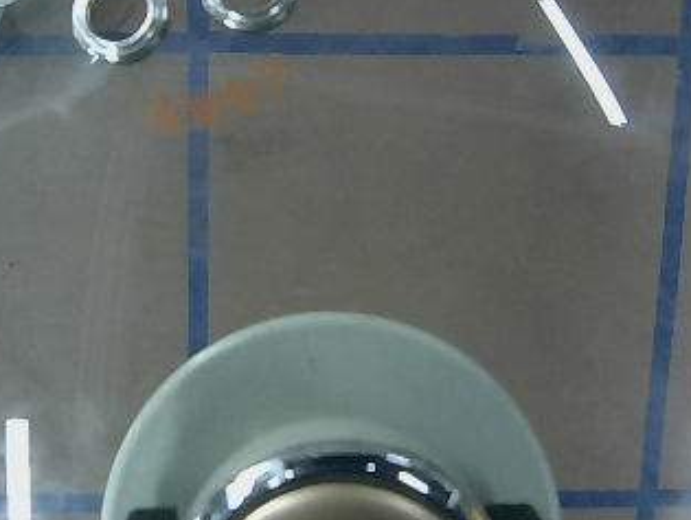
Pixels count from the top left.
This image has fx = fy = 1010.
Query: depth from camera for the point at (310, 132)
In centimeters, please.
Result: About 43.1 centimeters.
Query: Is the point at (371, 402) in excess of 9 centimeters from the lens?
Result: Yes.
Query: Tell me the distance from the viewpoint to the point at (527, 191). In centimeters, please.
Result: 48.8 centimeters.
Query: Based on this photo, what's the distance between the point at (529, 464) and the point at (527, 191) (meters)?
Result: That's roughly 0.338 meters.
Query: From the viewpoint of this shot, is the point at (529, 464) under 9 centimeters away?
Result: No.
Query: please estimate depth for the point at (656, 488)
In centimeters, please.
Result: I'd estimate 54.8 centimeters.
